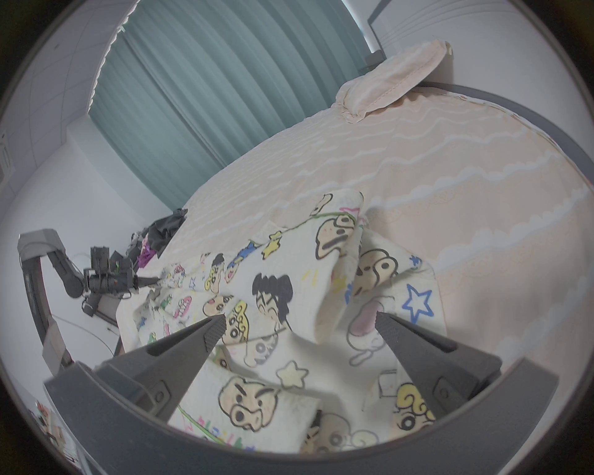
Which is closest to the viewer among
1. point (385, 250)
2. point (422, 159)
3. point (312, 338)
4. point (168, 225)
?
point (312, 338)

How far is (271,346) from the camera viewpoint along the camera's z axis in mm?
119

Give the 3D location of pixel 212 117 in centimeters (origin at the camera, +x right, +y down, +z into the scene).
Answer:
(-81.8, -116.0, 120.6)

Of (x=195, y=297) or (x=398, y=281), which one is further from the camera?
(x=195, y=297)

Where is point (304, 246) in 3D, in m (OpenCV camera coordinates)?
(0.005, 0.005, 0.099)

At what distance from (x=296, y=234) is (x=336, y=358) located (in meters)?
0.091

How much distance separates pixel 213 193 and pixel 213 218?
400 millimetres

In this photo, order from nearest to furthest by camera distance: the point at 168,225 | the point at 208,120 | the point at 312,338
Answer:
the point at 312,338 → the point at 168,225 → the point at 208,120

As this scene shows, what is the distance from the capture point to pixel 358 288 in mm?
92

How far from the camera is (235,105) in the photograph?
3.685 feet

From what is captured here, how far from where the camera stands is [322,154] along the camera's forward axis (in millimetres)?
319

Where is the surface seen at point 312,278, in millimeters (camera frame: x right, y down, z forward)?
(8, 21, 80)

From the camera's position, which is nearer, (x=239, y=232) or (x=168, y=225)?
(x=239, y=232)

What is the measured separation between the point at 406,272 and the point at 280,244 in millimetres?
94

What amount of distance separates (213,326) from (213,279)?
17.0 centimetres

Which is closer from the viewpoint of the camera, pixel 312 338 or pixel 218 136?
pixel 312 338

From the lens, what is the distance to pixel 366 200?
0.168 m

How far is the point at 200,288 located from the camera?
9.28 inches

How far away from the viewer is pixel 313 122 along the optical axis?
68.6 centimetres

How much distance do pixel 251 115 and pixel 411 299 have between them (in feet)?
5.435

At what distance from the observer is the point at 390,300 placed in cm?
9.6

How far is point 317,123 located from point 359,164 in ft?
1.799

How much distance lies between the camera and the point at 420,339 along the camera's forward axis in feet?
0.166
